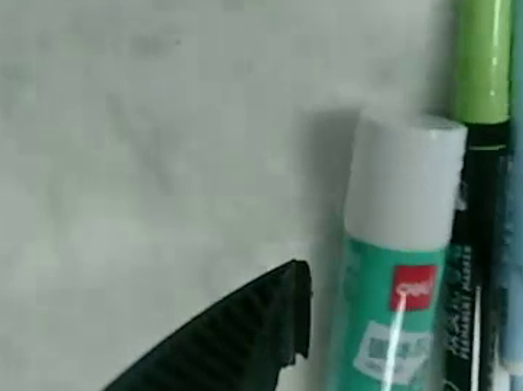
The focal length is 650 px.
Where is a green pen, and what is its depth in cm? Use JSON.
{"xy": [473, 308], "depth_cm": 14.9}
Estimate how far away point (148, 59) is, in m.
0.133
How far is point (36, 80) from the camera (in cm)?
13.3
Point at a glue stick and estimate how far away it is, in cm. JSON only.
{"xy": [399, 209], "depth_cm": 13.1}
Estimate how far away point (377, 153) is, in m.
0.129
